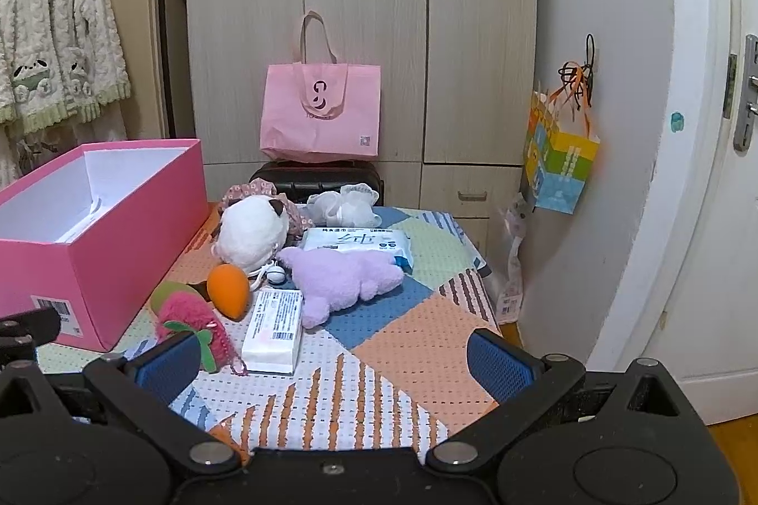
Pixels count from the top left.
Of the fuzzy pink strawberry plush seen at x=195, y=319 or the lilac plush animal, which would a right-moving sweep hit last?
the lilac plush animal
With only rightward moves allowed in the camera's view, which of the lilac plush animal or the fuzzy pink strawberry plush seen at x=195, y=319 should be moved to close the gap between them?
the fuzzy pink strawberry plush
